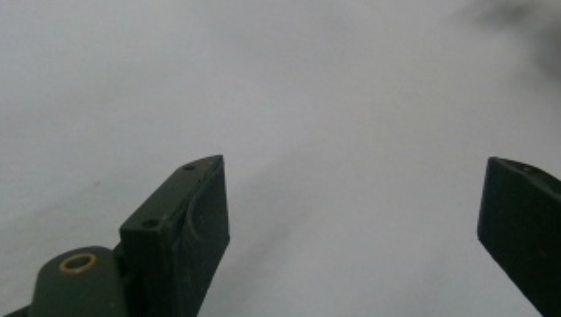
Find the depth of pixel (427, 155). I need it in inches. Reply in plain English. Answer: The camera sees pixel (427, 155) at a depth of 8.4 in.
Give me the depth of pixel (270, 119). I need it in inches. Reply in plain English. Answer: Relative to the camera, pixel (270, 119) sits at a depth of 7.6 in.
Guess how far pixel (141, 265) is from the lens. I need it in inches. Reply in plain English. Answer: The depth of pixel (141, 265) is 2.7 in.
What's the distance to pixel (549, 185) from the camera position, in inches? Reply in plain English. Answer: Pixel (549, 185) is at a depth of 3.1 in.
I'd like the distance from the camera to pixel (450, 178). I need it in inches. Reply in plain English. Answer: As far as I can tell, pixel (450, 178) is 8.3 in from the camera.
How far is pixel (175, 242) from me, looking through this camera, in inches? Reply in plain English. Answer: The estimated depth of pixel (175, 242) from the camera is 2.8 in.
Is pixel (101, 84) at less than 8.6 in from the camera? (Y/N) Answer: Y
